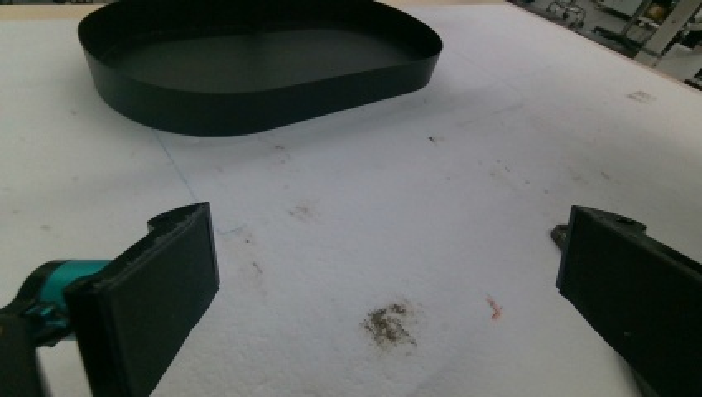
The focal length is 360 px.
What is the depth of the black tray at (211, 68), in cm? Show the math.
Actual size ≈ 25.0 cm
Edges: (90, 67), (432, 67)
Size in pixels = 432 - 90 = 342 px
Depth = focal length * actual size / size in pixels = 360 * 25.0 / 342 = 26.3 cm
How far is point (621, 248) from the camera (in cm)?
7.3
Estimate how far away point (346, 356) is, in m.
0.144
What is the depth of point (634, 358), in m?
0.070
